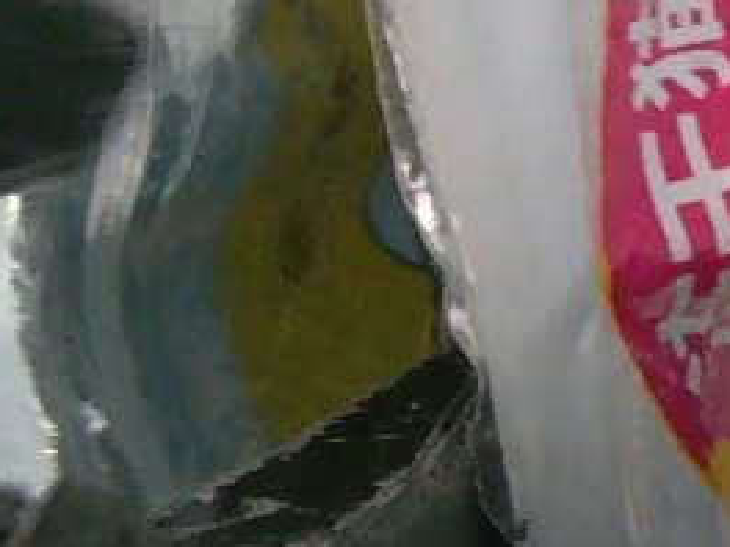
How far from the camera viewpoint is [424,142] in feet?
0.316

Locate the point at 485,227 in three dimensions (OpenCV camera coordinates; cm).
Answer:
(1.0, -0.4, 10.1)

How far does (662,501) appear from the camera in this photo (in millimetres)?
121

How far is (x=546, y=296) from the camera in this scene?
106 millimetres

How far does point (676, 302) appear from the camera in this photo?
0.397 feet

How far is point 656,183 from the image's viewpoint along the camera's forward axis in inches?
4.64

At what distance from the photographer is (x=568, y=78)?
108mm

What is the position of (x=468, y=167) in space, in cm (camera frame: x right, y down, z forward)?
(0.9, -0.9, 9.9)

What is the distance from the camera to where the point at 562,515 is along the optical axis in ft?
0.354

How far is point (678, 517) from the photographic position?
12.3 cm

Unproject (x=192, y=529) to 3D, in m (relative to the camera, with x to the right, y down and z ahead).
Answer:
(-0.009, 0.015, 0.077)

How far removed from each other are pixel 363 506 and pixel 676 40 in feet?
0.212

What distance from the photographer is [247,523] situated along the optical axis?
0.077m
